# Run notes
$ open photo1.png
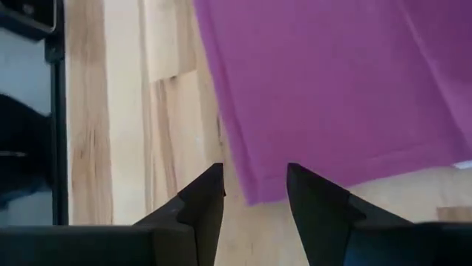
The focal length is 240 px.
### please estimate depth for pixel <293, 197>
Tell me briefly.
96mm from the camera.

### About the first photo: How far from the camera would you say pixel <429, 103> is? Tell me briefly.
Close to 137mm.

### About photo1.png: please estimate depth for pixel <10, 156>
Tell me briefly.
Close to 240mm.

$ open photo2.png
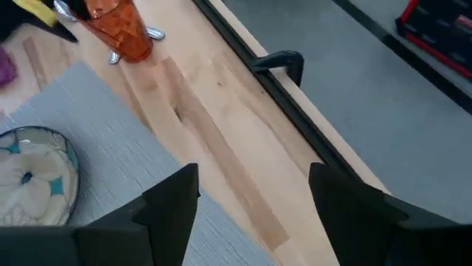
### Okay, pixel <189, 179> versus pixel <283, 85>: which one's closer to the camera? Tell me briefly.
Pixel <189, 179> sits closer.

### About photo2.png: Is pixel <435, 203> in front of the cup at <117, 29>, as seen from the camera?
No

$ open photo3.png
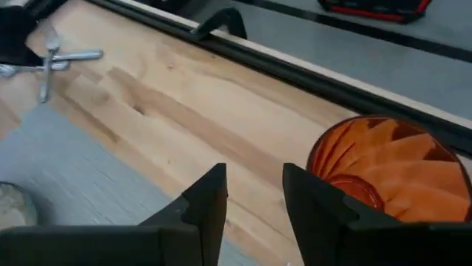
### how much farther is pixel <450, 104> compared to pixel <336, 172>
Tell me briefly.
Estimated 822mm.

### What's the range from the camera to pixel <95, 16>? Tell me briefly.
That's 500mm.

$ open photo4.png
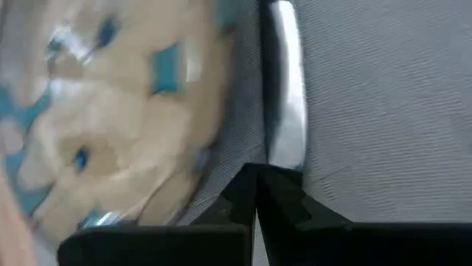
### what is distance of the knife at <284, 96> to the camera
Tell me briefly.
I'd estimate 104mm.

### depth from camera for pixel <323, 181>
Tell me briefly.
About 98mm from the camera.

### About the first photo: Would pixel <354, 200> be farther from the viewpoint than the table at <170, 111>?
No

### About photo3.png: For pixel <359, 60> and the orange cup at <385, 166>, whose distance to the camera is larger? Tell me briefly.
Pixel <359, 60> sits farther back.

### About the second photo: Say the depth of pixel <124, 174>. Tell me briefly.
I'd estimate 363mm.

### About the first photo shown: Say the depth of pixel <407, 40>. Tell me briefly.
Estimated at 143mm.

